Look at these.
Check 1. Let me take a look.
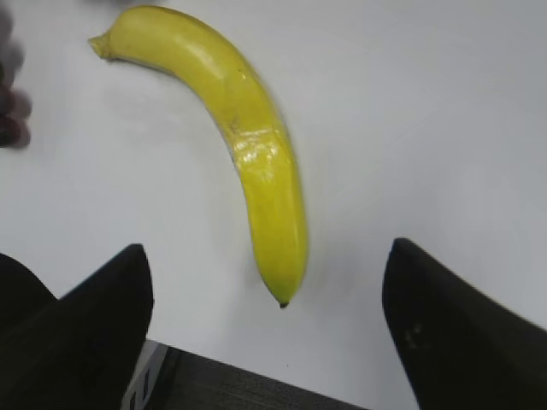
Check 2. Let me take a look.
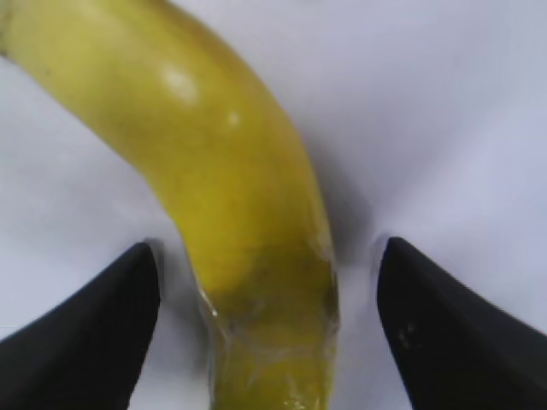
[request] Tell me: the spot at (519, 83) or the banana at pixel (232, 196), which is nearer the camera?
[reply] the banana at pixel (232, 196)
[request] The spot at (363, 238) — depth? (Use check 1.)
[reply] 27 cm
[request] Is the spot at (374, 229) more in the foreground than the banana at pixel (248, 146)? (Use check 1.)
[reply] nope
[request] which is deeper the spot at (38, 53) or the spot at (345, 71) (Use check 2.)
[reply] the spot at (345, 71)
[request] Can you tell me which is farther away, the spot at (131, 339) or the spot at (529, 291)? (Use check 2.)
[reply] the spot at (529, 291)
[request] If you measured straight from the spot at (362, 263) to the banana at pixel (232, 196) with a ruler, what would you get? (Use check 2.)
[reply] 6 cm
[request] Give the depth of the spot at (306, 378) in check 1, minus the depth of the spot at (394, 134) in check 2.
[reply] 15 cm
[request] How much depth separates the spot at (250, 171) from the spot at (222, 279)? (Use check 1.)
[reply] 4 cm
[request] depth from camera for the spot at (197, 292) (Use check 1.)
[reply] 27 cm
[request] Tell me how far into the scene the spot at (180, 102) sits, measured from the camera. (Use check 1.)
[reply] 25 cm
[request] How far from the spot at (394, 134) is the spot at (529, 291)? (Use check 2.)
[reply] 7 cm
